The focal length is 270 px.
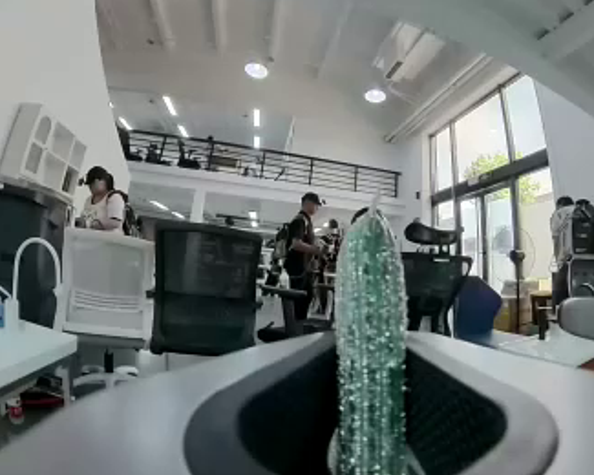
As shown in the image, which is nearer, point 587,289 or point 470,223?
point 587,289

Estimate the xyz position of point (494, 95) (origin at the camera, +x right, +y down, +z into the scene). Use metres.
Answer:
(3.723, -2.725, 3.986)

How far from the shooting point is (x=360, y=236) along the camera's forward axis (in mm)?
91

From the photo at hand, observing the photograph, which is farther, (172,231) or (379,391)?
(172,231)

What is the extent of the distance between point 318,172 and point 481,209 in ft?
12.519

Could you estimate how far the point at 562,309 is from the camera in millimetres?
136

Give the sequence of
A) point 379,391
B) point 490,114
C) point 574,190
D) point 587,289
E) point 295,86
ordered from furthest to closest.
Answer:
point 295,86
point 490,114
point 574,190
point 587,289
point 379,391

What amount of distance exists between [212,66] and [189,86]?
695mm

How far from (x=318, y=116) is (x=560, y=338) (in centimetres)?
644.4

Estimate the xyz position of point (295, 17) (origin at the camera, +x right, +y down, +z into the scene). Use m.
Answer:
(-0.228, -4.126, 4.329)

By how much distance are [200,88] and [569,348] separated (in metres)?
6.842

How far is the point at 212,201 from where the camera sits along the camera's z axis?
20.641ft

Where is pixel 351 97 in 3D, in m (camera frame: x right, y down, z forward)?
(1.296, -3.574, 6.386)

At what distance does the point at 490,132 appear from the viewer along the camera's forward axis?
4178 mm

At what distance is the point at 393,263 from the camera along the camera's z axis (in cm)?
8.6

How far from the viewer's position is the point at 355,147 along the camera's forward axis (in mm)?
6646

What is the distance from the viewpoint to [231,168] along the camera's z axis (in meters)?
6.439

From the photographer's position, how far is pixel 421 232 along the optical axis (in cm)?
138.9

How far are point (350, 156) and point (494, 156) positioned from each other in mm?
3486

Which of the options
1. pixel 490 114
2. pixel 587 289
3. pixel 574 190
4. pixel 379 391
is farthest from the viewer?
pixel 490 114

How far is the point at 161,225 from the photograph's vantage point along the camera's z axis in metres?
1.189

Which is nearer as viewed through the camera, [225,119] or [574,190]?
[574,190]

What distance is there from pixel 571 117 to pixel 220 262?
4.492 metres
